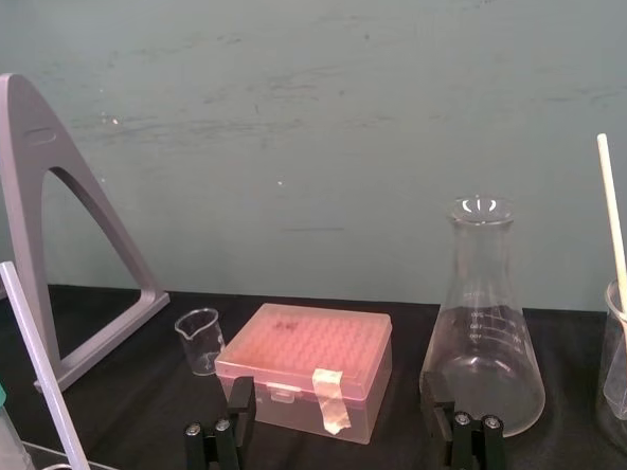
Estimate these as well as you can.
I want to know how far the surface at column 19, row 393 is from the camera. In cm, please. 39 centimetres
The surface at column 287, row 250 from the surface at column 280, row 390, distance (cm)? 49 centimetres
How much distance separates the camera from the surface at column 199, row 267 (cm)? 86 centimetres
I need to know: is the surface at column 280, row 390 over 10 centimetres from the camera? yes
